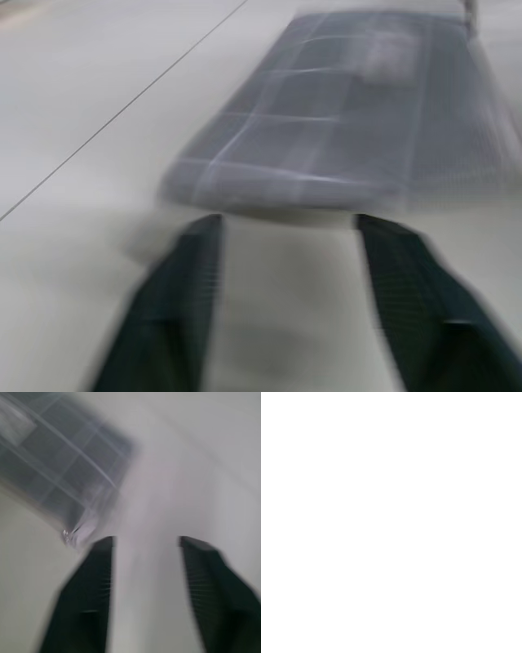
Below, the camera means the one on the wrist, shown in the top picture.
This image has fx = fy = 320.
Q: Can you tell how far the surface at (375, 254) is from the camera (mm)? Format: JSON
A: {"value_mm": 85}
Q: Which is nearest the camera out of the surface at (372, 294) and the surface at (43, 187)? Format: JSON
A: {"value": "surface at (372, 294)"}
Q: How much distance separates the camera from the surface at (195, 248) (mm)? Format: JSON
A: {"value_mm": 76}
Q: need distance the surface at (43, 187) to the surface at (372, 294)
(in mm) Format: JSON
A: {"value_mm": 182}
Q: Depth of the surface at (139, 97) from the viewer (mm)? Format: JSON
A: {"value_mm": 226}
